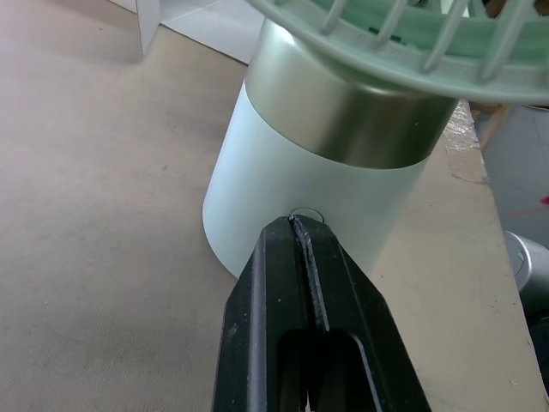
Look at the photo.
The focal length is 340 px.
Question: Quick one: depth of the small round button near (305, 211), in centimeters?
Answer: Maybe 9.9 centimeters.

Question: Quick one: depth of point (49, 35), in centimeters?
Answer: Maybe 20.9 centimeters.

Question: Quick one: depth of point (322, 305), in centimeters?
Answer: Maybe 6.1 centimeters.

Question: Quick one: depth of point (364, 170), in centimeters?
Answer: Maybe 9.2 centimeters.

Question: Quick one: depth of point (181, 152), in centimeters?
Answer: Maybe 16.6 centimeters.

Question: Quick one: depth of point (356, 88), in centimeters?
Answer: Maybe 7.8 centimeters.

